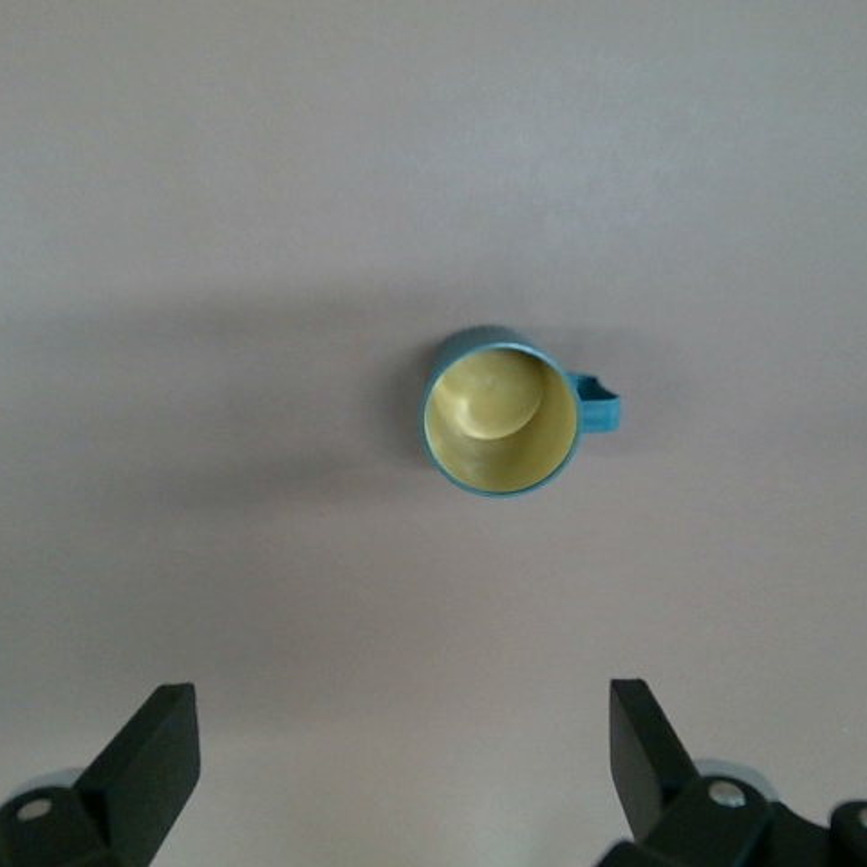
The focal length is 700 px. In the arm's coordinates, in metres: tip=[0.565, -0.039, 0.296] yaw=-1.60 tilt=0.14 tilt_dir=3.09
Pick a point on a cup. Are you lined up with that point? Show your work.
Cup: at (508, 416)
Going straight down, the gripper lands at: (427, 436)
Gap right in the image ≈ 0.050 m
Gap up in the image ≈ -0.005 m (measured parallel to the ground, though from here the point appears above the landing spot)
Image right, in the arm's axes = (cos(yaw), sin(yaw)) = (cos(-1.60), sin(-1.60)) = (-0.029, -1.000)
Image up, in the arm's axes = (-sin(yaw), cos(yaw)) = (1.000, -0.029)
Move = gap right × image right + gap up × image up = 0.050 × (-0.029, -1.000) + (-0.005) × (1.000, -0.029) = (-0.006, -0.050) m
Goal = tip + move = (0.565, -0.039) + (-0.006, -0.050) = (0.559, -0.089) m
Distance to move = √((-0.006)² + (-0.050)²) = 0.050 m
Lined up (within 0.02 m)? 0.050 ≥ 0.02, so no
